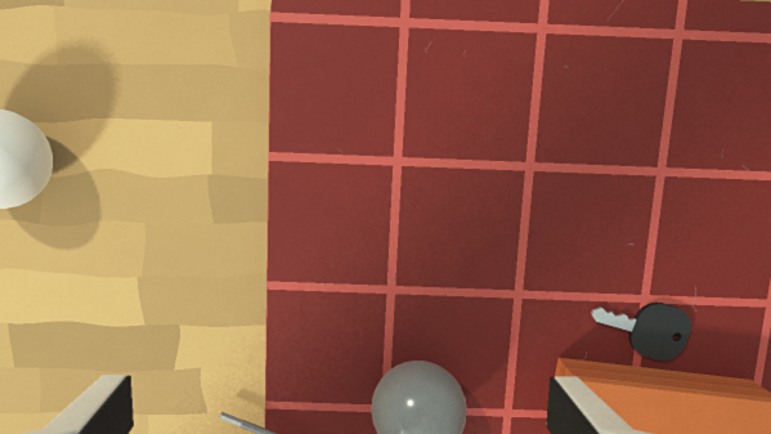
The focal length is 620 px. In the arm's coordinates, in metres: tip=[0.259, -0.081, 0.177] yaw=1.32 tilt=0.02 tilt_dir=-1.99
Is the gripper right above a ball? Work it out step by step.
Ball: at (418, 410)
Going straight down, the gripper lands at: (347, 269)
Gap right in the picture ≈ 0.028 m
Gap up in the picture ≈ -0.046 m
Picture right, in the arm's axes = (cos(yaw), sin(yaw)) = (cos(1.32), sin(1.32)) = (0.248, 0.969)
Picture up, in the arm's axes = (-sin(yaw), cos(yaw)) = (-0.969, 0.248)
Move = gap right × picture right + gap up × picture up = 0.028 × (0.248, 0.969) + (-0.046) × (-0.969, 0.248) = (0.052, 0.016) m
New position = tip + move = (0.259, -0.081) + (0.052, 0.016) = (0.311, -0.065) m
Distance to move = √(0.052² + 0.016²) = 0.054 m
Lined up (within 0.02 m)? 0.054 ≥ 0.02, so no
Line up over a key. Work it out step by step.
Key: at (651, 329)
Going straight down, the gripper lands at: (347, 269)
Gap right in the picture ≈ 0.134 m
Gap up in the picture ≈ -0.026 m
Picture right, in the arm's axes = (cos(yaw), sin(yaw)) = (cos(1.32), sin(1.32)) = (0.248, 0.969)
Picture up, in the arm's axes = (-sin(yaw), cos(yaw)) = (-0.969, 0.248)
Move = gap right × picture right + gap up × picture up = 0.134 × (0.248, 0.969) + (-0.026) × (-0.969, 0.248) = (0.058, 0.123) m
New position = tip + move = (0.259, -0.081) + (0.058, 0.123) = (0.317, 0.042) m
Distance to move = √(0.058² + 0.123²) = 0.136 m
Lined up already (within 0.02 m)? 0.136 ≥ 0.02, so no
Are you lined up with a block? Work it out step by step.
Block: at (682, 403)
Going straight down, the gripper lands at: (347, 269)
Gap right in the picture ≈ 0.140 m
Gap up in the picture ≈ -0.051 m
Picture right, in the arm's axes = (cos(yaw), sin(yaw)) = (cos(1.32), sin(1.32)) = (0.248, 0.969)
Picture up, in the arm's axes = (-sin(yaw), cos(yaw)) = (-0.969, 0.248)
Move = gap right × picture right + gap up × picture up = 0.140 × (0.248, 0.969) + (-0.051) × (-0.969, 0.248) = (0.084, 0.123) m
New position = tip + move = (0.259, -0.081) + (0.084, 0.123) = (0.343, 0.042) m
Distance to move = √(0.084² + 0.123²) = 0.149 m
Lined up (within 0.02 m)? 0.149 ≥ 0.02, so no
